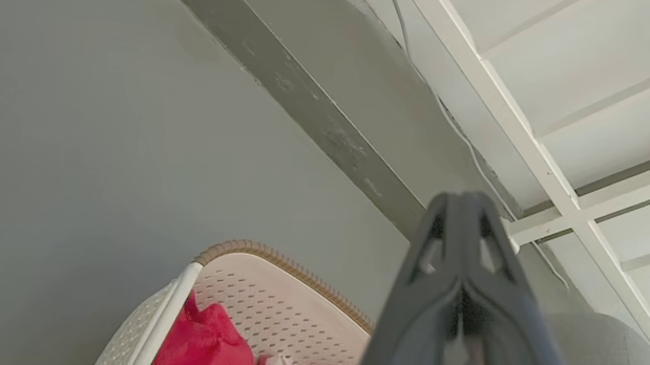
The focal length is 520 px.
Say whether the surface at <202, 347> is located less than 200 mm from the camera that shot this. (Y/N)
N
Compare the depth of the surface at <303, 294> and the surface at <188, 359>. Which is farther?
I'd go with the surface at <303, 294>.
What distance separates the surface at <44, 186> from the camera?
That's 530 mm.
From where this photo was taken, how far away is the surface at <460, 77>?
It's roughly 1042 mm from the lens.
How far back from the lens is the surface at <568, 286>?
Around 1222 mm.
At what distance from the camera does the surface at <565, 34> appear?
Maybe 949 mm.
